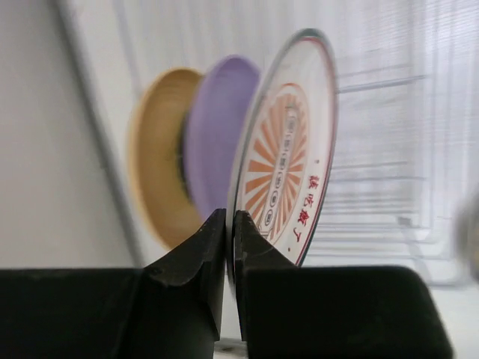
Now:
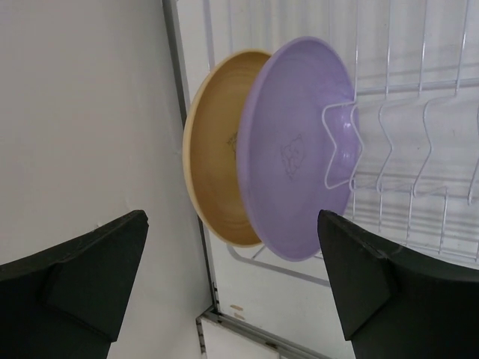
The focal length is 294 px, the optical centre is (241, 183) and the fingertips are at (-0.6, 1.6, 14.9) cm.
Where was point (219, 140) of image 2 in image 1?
[159, 157]
